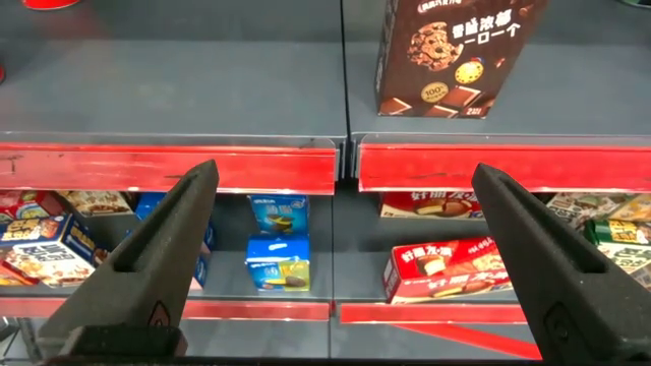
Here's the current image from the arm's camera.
how about the red carton at (447, 269), is it farther than 100 cm from the camera
Return JSON.
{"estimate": false}

Would you say the surface at (236, 53) is behind the surface at (44, 275), depth-wise, from the camera's view? Return JSON.
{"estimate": false}

What's the distance from my viewpoint to the surface at (33, 49) in cm? Roughly is fine. Return JSON.
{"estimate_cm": 35}

Between the surface at (574, 244) and the surface at (237, 49), which is further from where the shot was taken? Return JSON.
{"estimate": "surface at (237, 49)"}

